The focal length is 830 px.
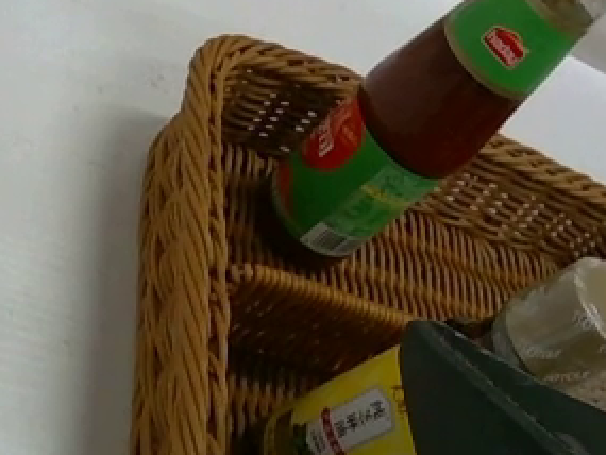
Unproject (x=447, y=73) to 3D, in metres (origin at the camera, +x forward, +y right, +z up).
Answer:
(0.303, 0.051, 0.055)

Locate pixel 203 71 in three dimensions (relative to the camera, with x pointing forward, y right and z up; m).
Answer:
(0.333, -0.040, 0.063)

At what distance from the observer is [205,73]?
33.2cm

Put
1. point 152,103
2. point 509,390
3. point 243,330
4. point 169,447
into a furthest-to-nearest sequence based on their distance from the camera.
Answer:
point 152,103
point 243,330
point 169,447
point 509,390

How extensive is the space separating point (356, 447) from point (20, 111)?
0.200 meters

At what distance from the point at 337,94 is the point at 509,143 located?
111 millimetres

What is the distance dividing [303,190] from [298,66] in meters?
0.058

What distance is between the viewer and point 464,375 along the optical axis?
117 millimetres

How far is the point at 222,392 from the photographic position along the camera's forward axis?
0.260 meters

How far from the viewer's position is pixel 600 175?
0.626m

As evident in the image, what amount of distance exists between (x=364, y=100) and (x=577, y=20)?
8.2cm

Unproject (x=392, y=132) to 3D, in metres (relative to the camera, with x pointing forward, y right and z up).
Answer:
(0.321, 0.033, 0.036)

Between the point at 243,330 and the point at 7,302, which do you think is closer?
the point at 7,302

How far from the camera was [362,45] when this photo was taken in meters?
0.532

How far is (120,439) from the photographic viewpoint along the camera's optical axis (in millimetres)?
296

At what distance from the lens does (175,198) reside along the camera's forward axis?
1.041 ft

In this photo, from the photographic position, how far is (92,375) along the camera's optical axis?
0.995 ft

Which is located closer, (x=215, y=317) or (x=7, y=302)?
(x=215, y=317)

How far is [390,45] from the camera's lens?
0.551 meters

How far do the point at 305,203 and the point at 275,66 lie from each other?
2.42 inches

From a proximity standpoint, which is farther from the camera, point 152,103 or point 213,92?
point 152,103

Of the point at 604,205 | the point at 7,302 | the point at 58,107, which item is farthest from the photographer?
the point at 604,205

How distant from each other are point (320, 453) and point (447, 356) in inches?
6.45
